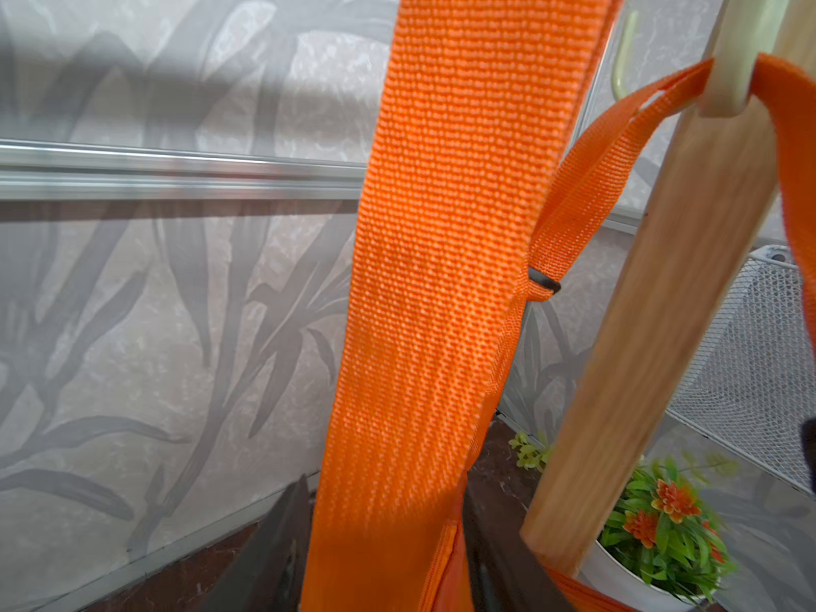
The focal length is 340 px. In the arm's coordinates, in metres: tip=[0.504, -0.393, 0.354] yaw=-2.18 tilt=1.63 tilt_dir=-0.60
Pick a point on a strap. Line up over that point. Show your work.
Strap: pixel (428, 264)
Spot straight below the gripper: (385, 498)
Offset right in the picture ≈ 0.003 m
Offset up in the picture ≈ 0.007 m
Picture right, in the arm's axes = (cos(yaw), sin(yaw)) = (cos(-2.18), sin(-2.18)) = (-0.572, -0.820)
Picture up, in the arm's axes = (-sin(yaw), cos(yaw)) = (0.820, -0.572)
Move = offset right · picture right + offset up · picture up = 0.003 · (-0.572, -0.820) + 0.007 · (0.820, -0.572) = (0.004, -0.006) m
Target = tip + move = (0.504, -0.393) + (0.004, -0.006) = (0.508, -0.399) m
Distance to move = √(0.004² + (-0.006)²) = 0.007 m
Lined up to begin with (within 0.02 m)? 0.007 < 0.02, so yes
